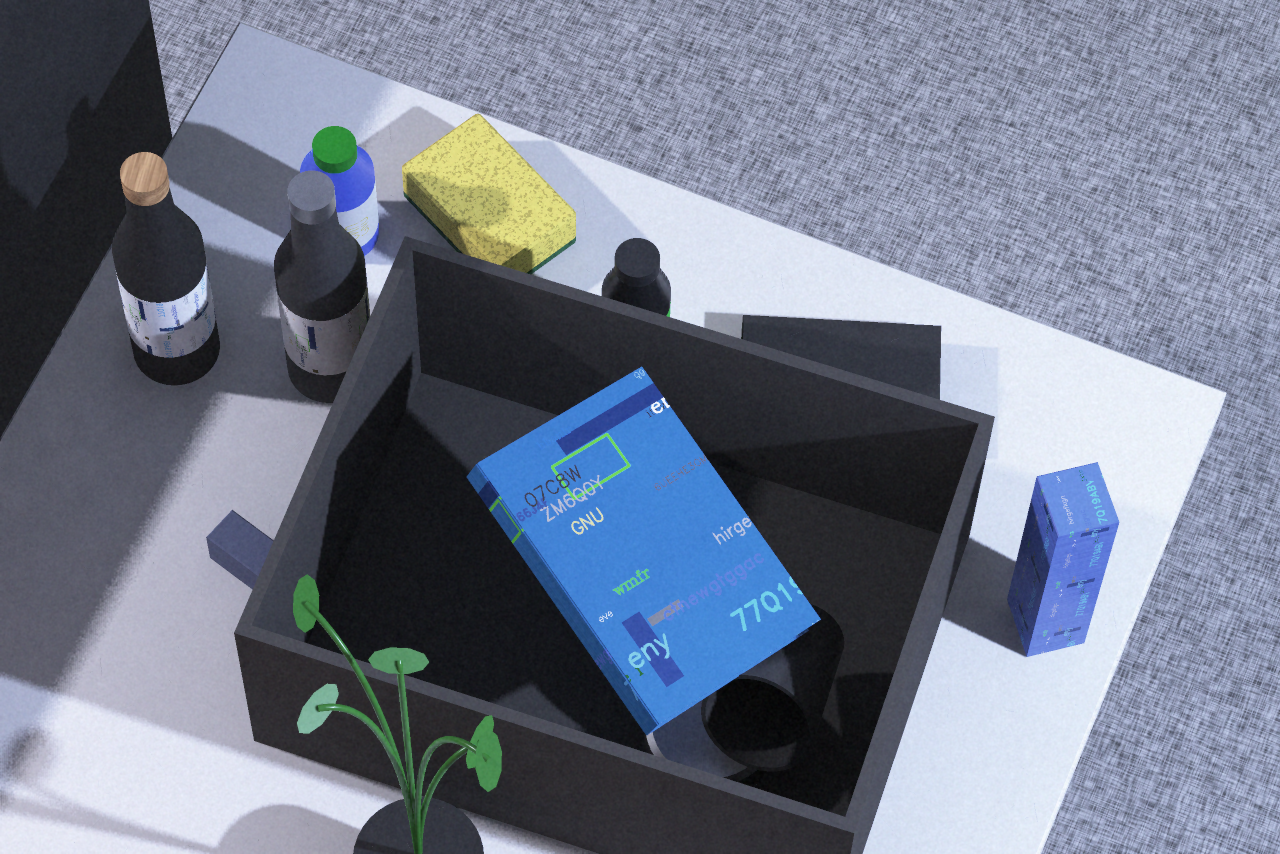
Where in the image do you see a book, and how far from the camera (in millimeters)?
(643, 549), 2383 millimeters

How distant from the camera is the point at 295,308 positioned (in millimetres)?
2506

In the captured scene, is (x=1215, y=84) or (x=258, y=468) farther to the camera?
(x=1215, y=84)

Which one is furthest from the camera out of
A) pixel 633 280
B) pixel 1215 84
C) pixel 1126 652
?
pixel 1215 84

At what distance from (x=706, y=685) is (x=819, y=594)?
8.26 inches

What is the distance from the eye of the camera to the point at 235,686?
2.515 m

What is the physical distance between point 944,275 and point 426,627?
1.248m

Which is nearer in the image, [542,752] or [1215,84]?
[542,752]

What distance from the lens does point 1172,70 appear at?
12.411ft

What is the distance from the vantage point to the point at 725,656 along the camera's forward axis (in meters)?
2.373

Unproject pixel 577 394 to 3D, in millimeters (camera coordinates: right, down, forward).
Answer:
(-42, -22, 2573)

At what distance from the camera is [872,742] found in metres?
2.320

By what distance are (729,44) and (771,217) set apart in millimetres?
203

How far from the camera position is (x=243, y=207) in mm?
2685

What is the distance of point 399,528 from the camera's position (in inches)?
101.07

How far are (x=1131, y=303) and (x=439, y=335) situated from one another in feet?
4.105

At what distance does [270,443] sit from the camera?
102.31 inches

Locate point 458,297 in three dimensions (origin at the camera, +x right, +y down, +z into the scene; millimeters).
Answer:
(-119, -85, 2510)
